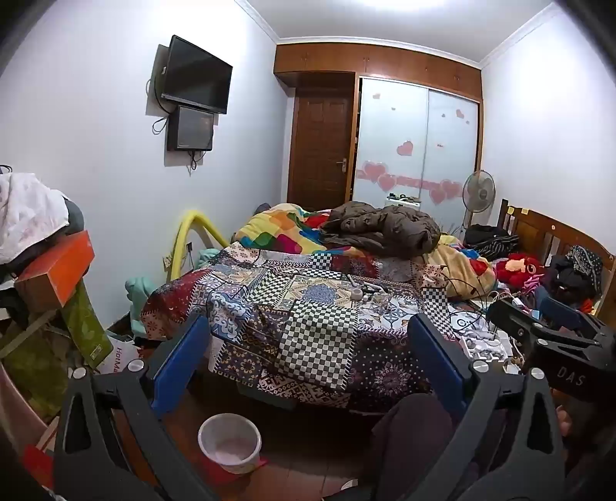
Q1. Need depth of the white bin at pixel <230, 439> from the camera. In centimetres, please. Digits only.
A1. 58.7

Q2. The bed at pixel <308, 308> — depth, in centimetres? Digits only.
A2. 68.9

Q3. Less than 100 cm between the lens and pixel <261, 170>? Reply YES or NO.
A3. NO

Q4. Identify the one closer to the camera: pixel <116, 273> or pixel <426, 151>.
A4. pixel <116, 273>

Q5. how far away is pixel <213, 246> from the camera in this shot
In centimetres, please. Digits only.
A5. 191.7

